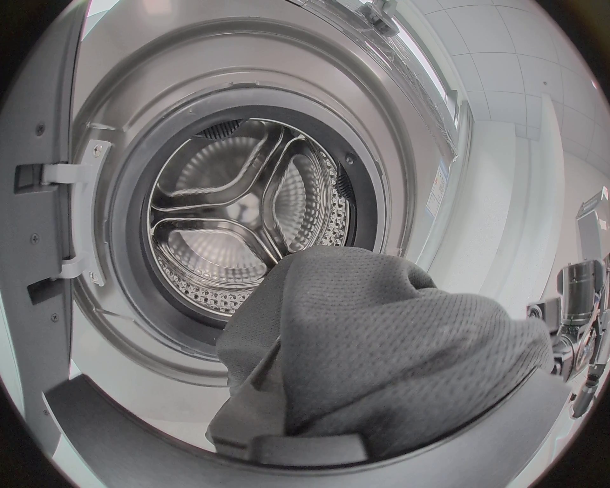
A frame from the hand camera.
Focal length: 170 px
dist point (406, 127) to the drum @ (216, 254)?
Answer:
48.0 cm
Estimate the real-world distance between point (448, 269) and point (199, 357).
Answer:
241.2 cm
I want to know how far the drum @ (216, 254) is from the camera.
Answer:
41.1 cm
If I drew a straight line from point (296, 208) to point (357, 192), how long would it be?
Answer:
28.6 cm
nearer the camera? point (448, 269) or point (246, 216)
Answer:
point (246, 216)
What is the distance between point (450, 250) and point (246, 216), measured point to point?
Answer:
229.5 cm
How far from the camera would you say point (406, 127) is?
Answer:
17.2 cm
